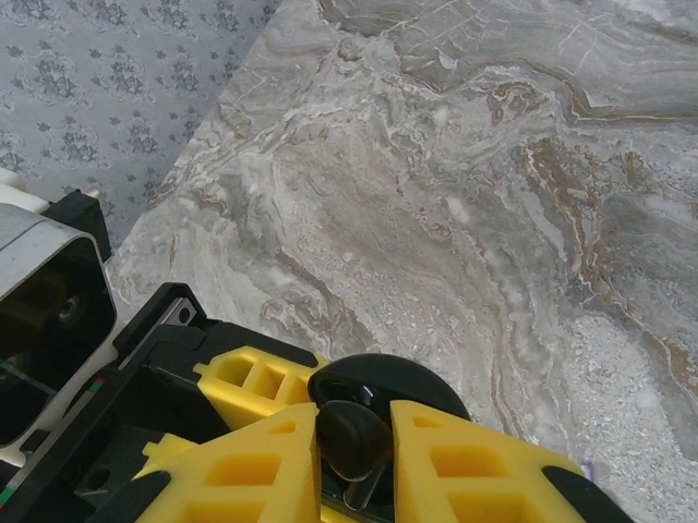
- What's the 3D distance the black earbud at <350, 436> to the surface at <540, 247>?
- 0.300 m
- Check whether the surface at <333, 271> lies at a greater depth than the black earbud at <350, 436>. Answer yes or no.
- yes
- I'm trying to tell which is farther from the camera, the surface at <27, 36> or the surface at <146, 94>.
- the surface at <146, 94>
